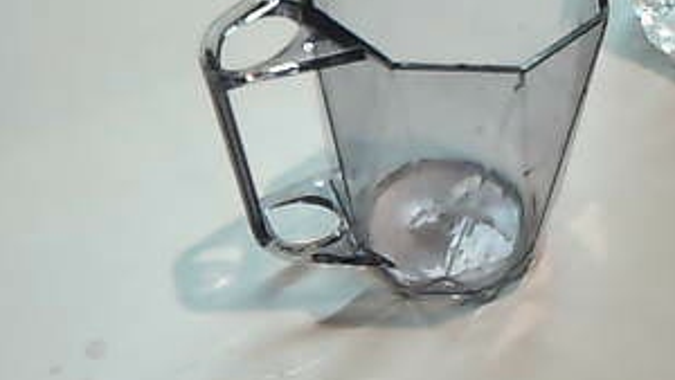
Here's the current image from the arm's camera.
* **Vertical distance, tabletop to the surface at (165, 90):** 0 millimeters
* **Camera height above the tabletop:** 260 millimeters
